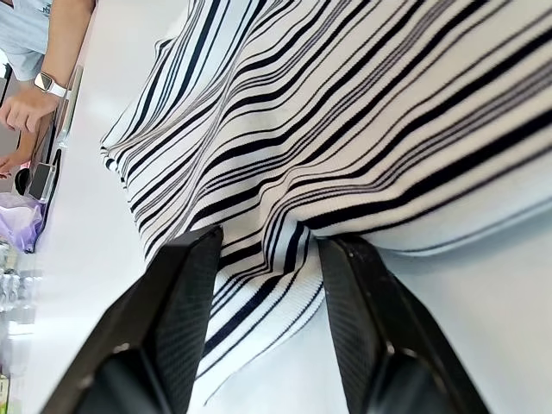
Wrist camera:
distance camera to the point at column 256, row 144: 121 mm
the point at column 486, row 36 depth from viewpoint: 74 mm
the point at column 451, row 308 to the point at column 396, row 186 straight line: 36 mm
measured depth of the point at column 396, row 186: 74 mm
distance camera to the point at column 196, row 265: 73 mm
the point at column 510, row 77 depth from viewpoint: 71 mm
the point at column 451, row 308 z distance from camera: 70 mm
